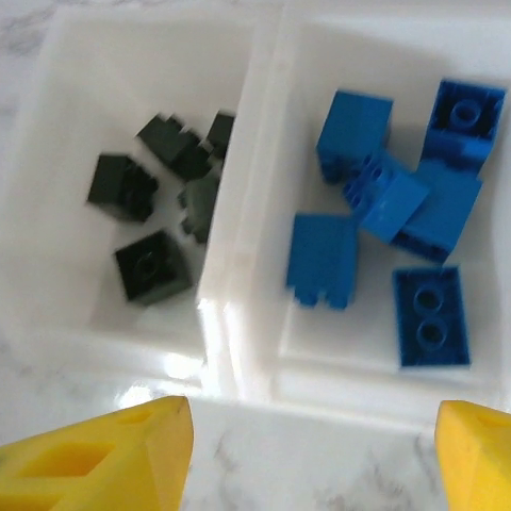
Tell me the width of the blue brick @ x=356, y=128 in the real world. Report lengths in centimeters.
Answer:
3.2
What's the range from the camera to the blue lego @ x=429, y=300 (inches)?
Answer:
7.9
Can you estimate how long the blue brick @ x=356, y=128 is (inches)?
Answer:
1.9
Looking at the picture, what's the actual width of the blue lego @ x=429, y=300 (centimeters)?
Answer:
3.0
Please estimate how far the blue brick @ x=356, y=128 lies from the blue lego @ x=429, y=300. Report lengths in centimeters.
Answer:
9.6
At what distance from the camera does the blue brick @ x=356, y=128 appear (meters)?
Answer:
0.217
